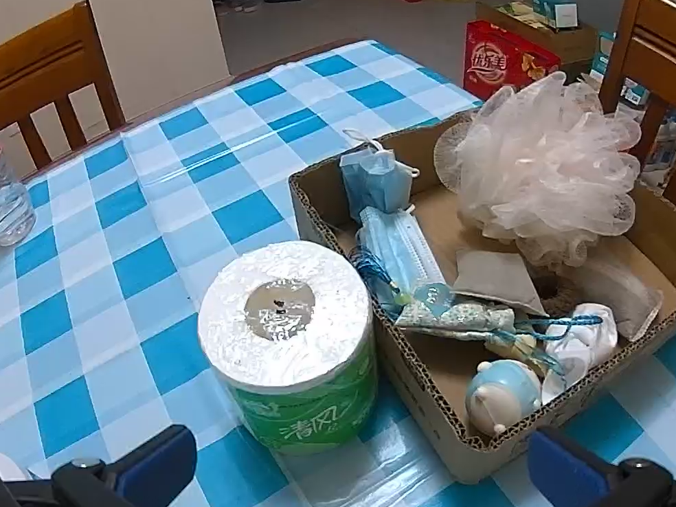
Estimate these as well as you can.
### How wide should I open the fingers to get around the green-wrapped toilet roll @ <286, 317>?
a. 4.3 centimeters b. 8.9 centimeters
b

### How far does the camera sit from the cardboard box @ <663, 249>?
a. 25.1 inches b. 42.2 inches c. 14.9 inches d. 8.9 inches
c

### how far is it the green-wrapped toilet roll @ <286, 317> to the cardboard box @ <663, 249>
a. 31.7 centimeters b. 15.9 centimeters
a

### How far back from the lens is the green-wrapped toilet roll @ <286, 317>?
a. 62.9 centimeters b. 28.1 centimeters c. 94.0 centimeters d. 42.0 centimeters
b

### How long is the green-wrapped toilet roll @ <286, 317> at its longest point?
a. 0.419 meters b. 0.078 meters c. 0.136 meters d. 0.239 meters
c

